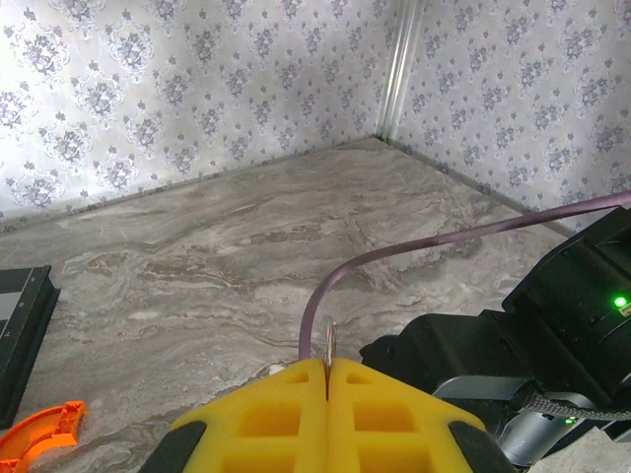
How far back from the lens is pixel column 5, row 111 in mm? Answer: About 516 mm
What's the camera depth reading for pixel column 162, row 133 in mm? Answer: About 667 mm
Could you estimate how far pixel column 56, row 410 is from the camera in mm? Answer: About 354 mm
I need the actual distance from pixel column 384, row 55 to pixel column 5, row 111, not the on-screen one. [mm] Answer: About 747 mm
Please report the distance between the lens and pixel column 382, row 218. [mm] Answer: About 689 mm
